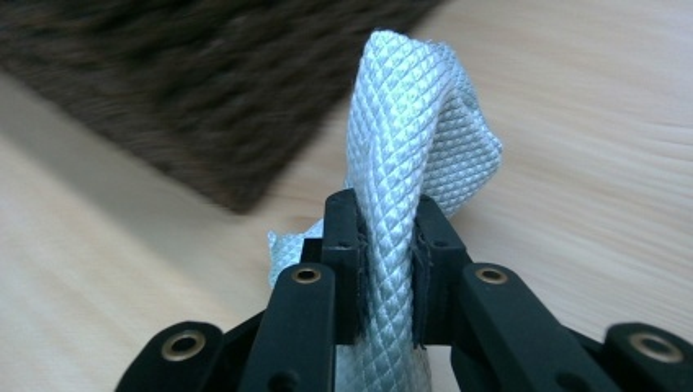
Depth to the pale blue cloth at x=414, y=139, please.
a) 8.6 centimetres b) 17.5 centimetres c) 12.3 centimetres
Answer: a)
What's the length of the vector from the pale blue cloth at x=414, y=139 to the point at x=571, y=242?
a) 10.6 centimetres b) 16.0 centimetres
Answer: a)
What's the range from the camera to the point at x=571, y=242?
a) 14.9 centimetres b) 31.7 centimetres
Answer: a)
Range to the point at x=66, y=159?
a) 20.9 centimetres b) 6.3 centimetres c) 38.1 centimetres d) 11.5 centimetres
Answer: a)
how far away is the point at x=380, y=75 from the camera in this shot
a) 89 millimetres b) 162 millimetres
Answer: a)
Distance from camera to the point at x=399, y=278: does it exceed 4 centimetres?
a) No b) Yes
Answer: b)
